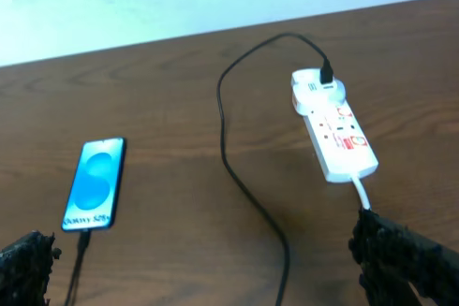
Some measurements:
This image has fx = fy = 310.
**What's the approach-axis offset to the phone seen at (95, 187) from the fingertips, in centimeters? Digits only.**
30.8

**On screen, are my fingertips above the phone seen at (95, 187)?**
no

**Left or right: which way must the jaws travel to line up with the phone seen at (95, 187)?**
left

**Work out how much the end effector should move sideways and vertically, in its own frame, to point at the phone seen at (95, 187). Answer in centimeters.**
left 14.3, then down 18.7

